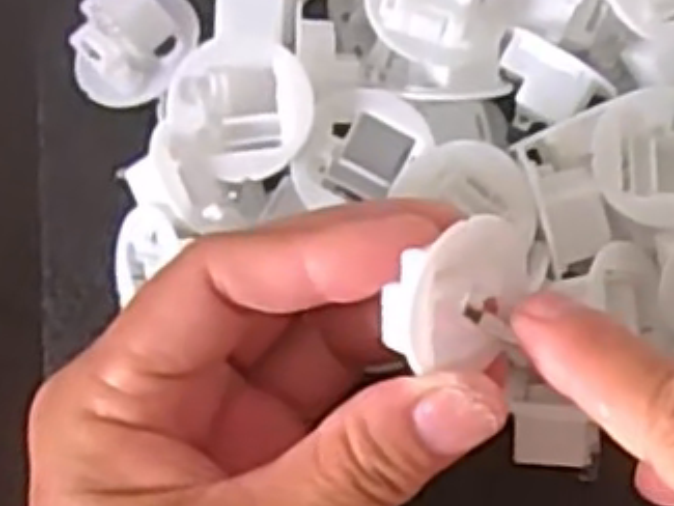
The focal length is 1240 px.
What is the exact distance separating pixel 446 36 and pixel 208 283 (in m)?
0.085

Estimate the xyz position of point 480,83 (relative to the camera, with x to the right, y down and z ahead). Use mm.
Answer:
(34, -40, 290)

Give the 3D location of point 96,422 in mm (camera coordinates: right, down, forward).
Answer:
(-44, 31, 239)

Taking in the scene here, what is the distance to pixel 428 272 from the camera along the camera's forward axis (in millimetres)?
224

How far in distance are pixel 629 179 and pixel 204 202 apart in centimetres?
9.9

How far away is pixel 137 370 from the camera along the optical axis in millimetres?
239

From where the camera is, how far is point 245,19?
301 millimetres

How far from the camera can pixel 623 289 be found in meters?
0.272

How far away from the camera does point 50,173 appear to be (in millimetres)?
319

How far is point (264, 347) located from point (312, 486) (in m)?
0.048

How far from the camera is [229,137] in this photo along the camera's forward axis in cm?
29.3

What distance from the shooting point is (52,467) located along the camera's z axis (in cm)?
24.4

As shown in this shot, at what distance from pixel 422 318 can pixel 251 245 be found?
3.6 cm

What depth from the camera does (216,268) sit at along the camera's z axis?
23.9 centimetres

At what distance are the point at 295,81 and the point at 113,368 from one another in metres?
0.081

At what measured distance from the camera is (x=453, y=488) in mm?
282

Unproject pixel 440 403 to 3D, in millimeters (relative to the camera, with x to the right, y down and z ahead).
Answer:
(19, 27, 225)
